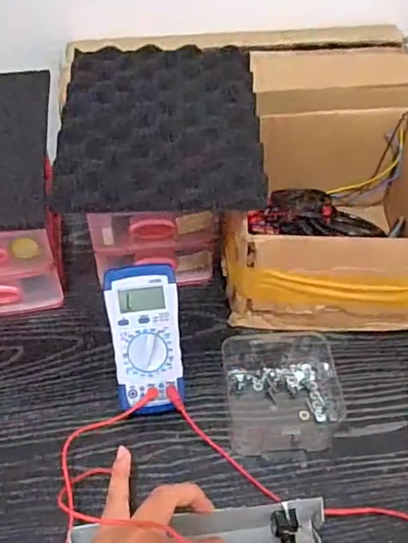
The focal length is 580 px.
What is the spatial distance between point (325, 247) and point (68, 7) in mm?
1124

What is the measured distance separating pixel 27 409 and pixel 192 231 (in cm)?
25.3

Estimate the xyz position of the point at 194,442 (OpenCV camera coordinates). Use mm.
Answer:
(-9, 164, 537)

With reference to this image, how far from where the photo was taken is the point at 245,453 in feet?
1.74

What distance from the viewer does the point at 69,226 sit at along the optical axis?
734 mm

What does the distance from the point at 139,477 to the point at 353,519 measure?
0.20 meters

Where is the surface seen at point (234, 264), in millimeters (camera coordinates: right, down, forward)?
(30, -6, 577)

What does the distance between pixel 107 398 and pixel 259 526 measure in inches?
7.94

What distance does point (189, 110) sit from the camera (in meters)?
0.60

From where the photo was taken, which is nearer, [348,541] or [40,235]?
[348,541]

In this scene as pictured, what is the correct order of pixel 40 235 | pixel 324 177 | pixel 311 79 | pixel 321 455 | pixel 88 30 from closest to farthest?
pixel 321 455 < pixel 40 235 < pixel 324 177 < pixel 311 79 < pixel 88 30

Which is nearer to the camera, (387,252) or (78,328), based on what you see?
(387,252)

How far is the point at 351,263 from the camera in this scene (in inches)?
21.69

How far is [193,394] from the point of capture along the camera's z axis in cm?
58.1

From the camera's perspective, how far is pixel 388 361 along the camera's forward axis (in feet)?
1.98

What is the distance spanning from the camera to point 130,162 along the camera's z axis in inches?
21.42

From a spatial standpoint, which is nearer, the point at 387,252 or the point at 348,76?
the point at 387,252

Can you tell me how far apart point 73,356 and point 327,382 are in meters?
0.27

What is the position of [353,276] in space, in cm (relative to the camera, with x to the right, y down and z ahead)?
(14.1, 0.7, 56.2)

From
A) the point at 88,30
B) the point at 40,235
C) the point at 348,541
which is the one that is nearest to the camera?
the point at 348,541

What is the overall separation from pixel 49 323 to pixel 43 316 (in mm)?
13

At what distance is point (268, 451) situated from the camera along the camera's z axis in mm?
534

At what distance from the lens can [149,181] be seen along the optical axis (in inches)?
20.86
